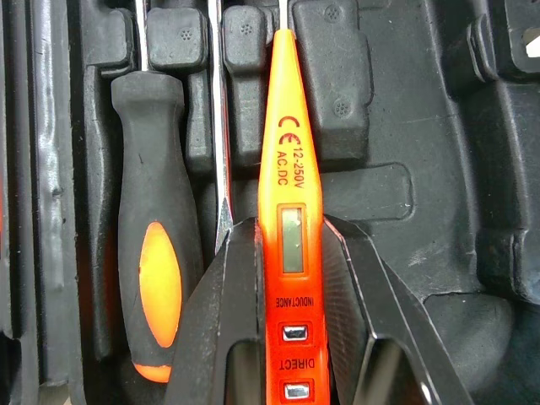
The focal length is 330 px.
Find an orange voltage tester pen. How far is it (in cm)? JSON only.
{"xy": [289, 194], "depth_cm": 9.2}
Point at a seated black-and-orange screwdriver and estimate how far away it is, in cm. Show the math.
Location: (151, 253)
Opposite edges: (121, 193), (189, 187)
Apparent size = √((189 - 121)² + (193 - 187)²) = 68 px
Physical size ≈ 1.9 cm
Distance from the camera = focal length × physical size / apparent size = 330 × 1.9 / 68 = 9.2 cm
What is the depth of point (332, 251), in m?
0.08
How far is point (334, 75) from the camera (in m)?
0.10
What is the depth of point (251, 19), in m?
0.10
